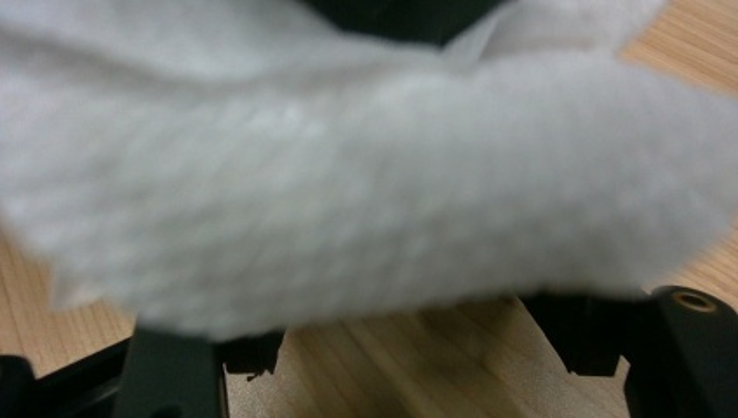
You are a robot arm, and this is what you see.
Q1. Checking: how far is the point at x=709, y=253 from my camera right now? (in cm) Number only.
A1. 11.2

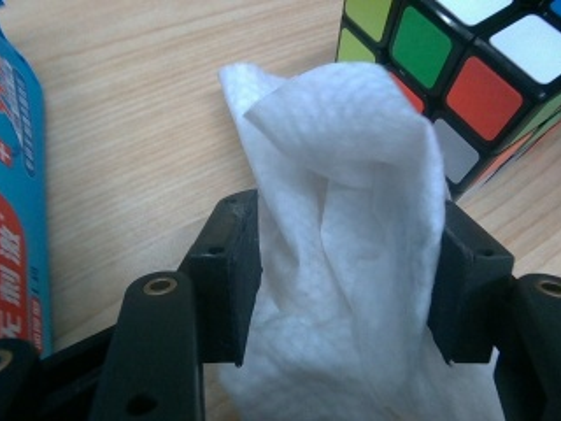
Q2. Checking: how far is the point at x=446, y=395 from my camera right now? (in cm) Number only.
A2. 7.9

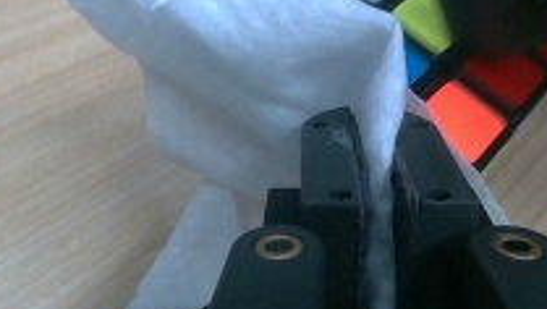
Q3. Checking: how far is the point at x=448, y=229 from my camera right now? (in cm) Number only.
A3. 6.3

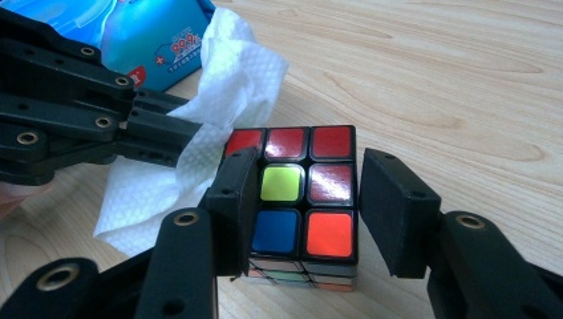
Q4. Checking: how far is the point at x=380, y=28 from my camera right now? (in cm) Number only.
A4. 23.3

